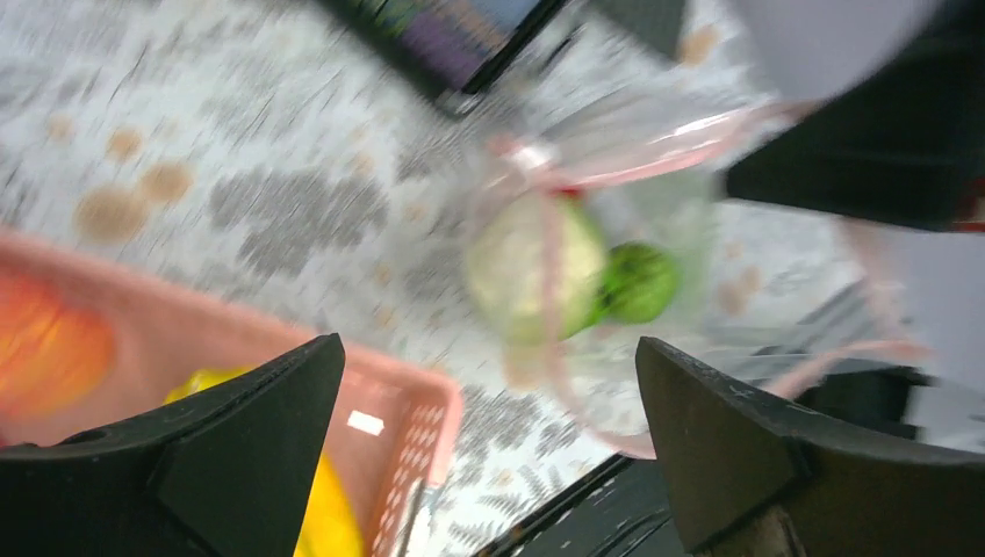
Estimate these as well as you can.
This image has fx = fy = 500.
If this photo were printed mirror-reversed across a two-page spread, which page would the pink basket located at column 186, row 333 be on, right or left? Right
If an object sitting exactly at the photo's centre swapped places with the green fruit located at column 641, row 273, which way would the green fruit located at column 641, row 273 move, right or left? Left
